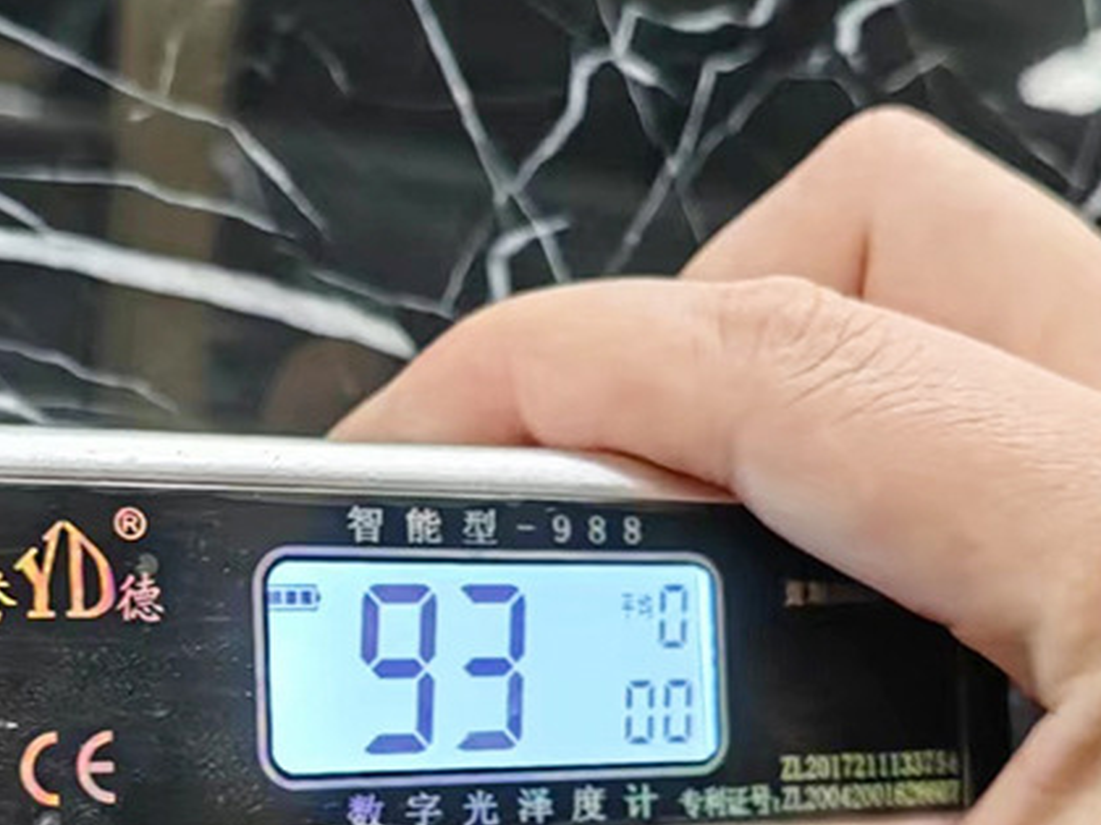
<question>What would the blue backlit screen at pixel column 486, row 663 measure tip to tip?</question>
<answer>roughly 4.5 cm</answer>
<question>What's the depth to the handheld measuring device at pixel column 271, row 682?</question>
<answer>roughly 30.8 cm</answer>
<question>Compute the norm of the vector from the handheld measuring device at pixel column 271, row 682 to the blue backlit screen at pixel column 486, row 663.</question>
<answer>roughly 2.4 cm</answer>
